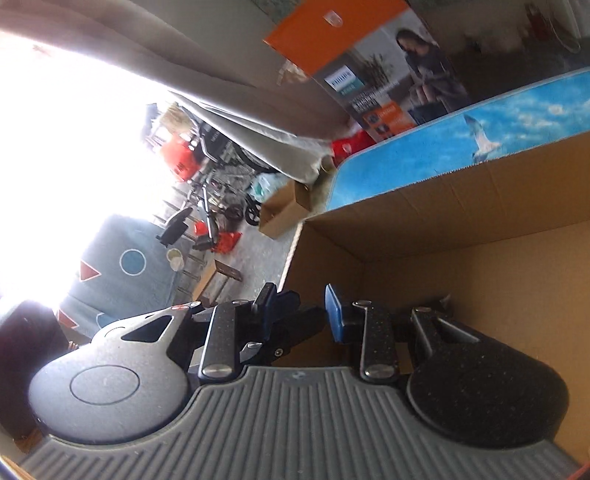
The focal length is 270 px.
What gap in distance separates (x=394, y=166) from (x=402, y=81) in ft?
1.911

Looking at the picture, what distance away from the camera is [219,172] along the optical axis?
5.574 feet

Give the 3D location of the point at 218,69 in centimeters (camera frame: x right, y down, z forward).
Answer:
(-36.1, -71.4, 108.0)

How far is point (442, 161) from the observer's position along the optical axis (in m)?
0.350

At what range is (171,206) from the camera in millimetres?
2249

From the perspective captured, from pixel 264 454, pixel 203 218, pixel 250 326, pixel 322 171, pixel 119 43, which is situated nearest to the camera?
pixel 264 454

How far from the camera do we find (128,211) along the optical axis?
199.8cm

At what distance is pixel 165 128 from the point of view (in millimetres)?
2069

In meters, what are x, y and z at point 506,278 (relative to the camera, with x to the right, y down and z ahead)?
(0.203, 0.051, 0.210)

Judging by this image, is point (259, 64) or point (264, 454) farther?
point (259, 64)

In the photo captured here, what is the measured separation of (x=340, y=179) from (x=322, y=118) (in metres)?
0.931

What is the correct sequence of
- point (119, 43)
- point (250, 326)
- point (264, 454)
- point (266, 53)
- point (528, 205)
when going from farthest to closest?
point (266, 53)
point (119, 43)
point (528, 205)
point (250, 326)
point (264, 454)

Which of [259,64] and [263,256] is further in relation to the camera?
[263,256]

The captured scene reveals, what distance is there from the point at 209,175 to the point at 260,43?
0.852 m

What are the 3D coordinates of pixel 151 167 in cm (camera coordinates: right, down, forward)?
(-127.0, -50.8, 211.3)

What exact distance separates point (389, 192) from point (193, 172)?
182.6cm

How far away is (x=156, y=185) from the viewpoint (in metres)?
2.162

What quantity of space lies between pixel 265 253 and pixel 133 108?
1.659 m

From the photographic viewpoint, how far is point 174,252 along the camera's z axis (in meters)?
2.175

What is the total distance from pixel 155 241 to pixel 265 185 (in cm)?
114.8

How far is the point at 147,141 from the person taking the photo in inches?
80.01

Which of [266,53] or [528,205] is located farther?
[266,53]

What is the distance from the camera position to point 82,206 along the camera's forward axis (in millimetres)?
1744
